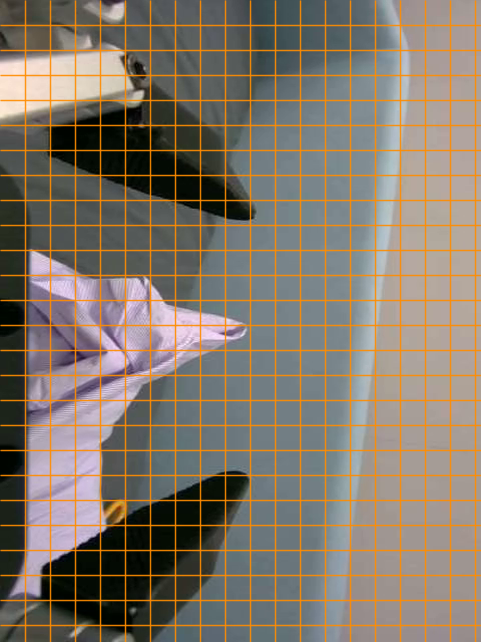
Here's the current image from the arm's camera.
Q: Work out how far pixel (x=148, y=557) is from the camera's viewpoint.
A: 8.7 centimetres
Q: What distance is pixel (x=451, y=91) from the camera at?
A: 109.4 centimetres
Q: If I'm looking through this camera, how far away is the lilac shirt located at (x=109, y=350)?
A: 39.5 centimetres
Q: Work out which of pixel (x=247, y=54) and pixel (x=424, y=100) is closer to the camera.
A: Pixel (x=247, y=54)
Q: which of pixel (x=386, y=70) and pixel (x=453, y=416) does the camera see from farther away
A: Pixel (x=386, y=70)
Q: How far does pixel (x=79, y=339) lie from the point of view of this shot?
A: 39.3 centimetres
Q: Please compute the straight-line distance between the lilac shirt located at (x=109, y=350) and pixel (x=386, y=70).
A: 110.5 centimetres
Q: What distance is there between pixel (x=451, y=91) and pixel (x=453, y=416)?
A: 104.9 centimetres
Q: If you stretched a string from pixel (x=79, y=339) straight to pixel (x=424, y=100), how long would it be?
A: 120.8 centimetres
